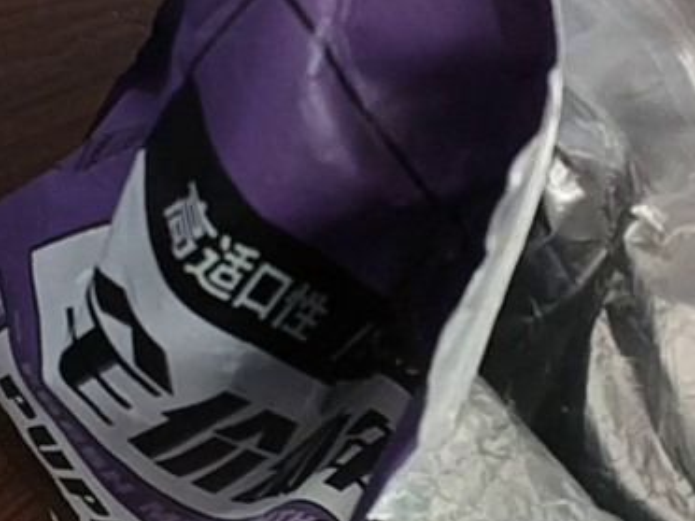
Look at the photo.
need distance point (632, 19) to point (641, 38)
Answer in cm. 0.4
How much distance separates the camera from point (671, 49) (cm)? 9.4
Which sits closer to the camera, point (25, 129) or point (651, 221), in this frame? point (651, 221)
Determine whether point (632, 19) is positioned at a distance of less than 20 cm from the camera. yes
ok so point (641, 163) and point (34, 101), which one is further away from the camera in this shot point (34, 101)
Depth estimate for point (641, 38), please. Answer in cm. 9.4
